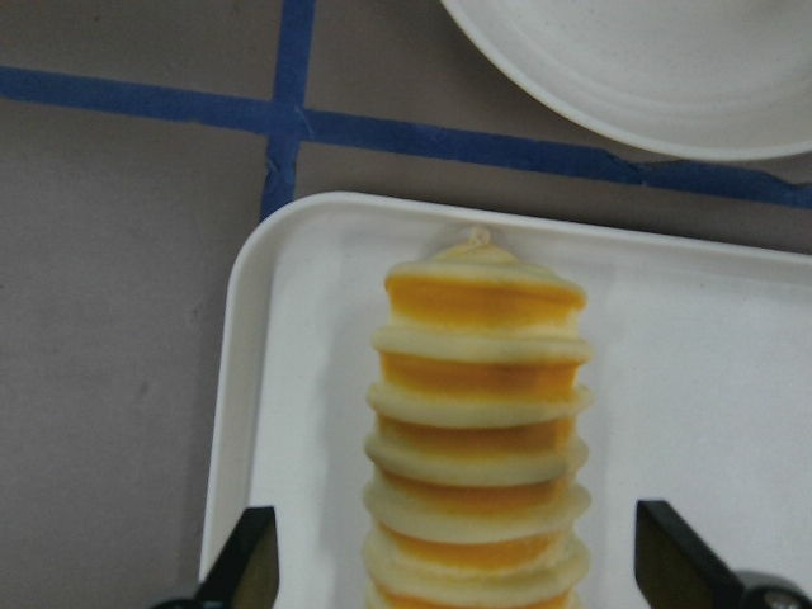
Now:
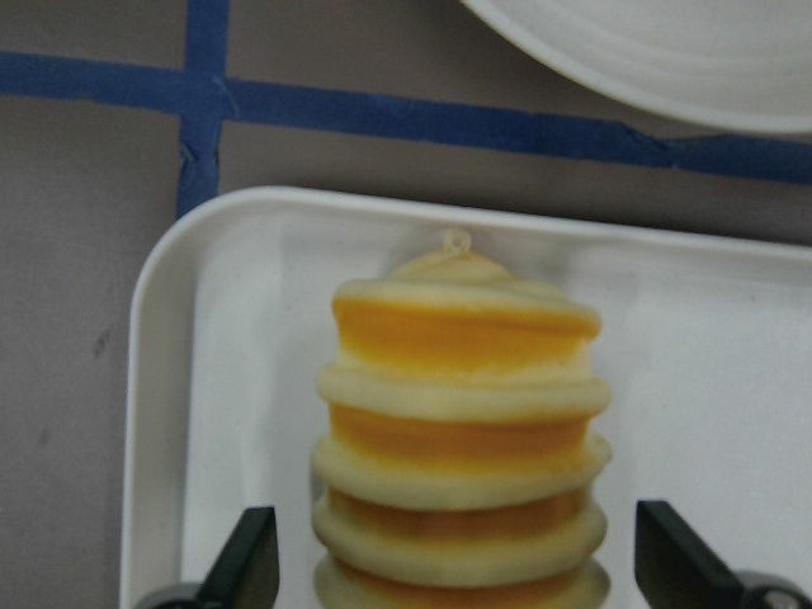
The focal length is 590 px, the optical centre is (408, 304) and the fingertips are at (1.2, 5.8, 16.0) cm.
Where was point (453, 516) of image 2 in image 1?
[476, 434]
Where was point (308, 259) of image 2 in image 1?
[363, 249]
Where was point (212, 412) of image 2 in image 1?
[282, 369]
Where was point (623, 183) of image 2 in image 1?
[605, 195]
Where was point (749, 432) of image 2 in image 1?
[699, 390]
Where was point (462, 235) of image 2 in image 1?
[483, 231]
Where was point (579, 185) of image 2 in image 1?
[571, 196]
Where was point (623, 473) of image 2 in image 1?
[601, 419]
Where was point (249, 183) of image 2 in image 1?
[321, 189]
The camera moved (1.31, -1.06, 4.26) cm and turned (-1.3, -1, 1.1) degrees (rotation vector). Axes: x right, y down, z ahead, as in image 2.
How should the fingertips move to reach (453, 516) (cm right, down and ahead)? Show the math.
Same point in image 1: (476, 434)
Lens distortion: small
Without the rotation = (476, 434) rotated by (1.3, 1, -1.1) degrees = (488, 419)
Shift in y = 419 - 516 = -97 px
Pixels from centre = 419 - 304 = 115 px
Depth = (focal length × move down - pixels from centre × move ahead) / shift = (590 × (-1.06) - 115 × 4.26) / (-97) = (-625.4 - 489.9) / (-97) = -1115.3 / (-97) = 11.5 cm
Right of the camera = (x - centre x) × depth / focal length = (453 - 408) × 11.5 / 590 = 0.9 cm
Down from the camera = (y - centre y) × depth / focal length = (516 - 304) × 11.5 / 590 = 4.1 cm
From the fingertips = (right, down, depth) - fingertips = (0.9, 4.1, 11.5) - (1.2, 5.8, 16.0) = (-0.3, -1.7, -4.5) cm
Between the fingers? no
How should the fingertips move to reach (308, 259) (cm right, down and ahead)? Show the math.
Same point in image 1: (363, 249)
Lens distortion: small
Without the rotation = (363, 249) rotated by (1.3, 1, -1.1) degrees = (372, 236)
Shift in x = 372 - 308 = 64 px
Pixels from centre = 372 - 408 = -36 px
Depth = (focal length × move right - pixels from centre × move ahead) / shift = (590 × 1.31 - (-36) × 4.26) / 64 = (772.9 - (-153.36)) / 64 = 926.26 / 64 = 14.5 cm
Right of the camera = (x - centre x) × depth / focal length = (308 - 408) × 14.5 / 590 = -2.5 cm
Down from the camera = (y - centre y) × depth / focal length = (259 - 304) × 14.5 / 590 = -1.1 cm
From the fingertips = (right, down, depth) - fingertips = (-2.5, -1.1, 14.5) - (1.2, 5.8, 16.0) = (-3.7, -6.9, -1.5) cm
Between the fingers? no
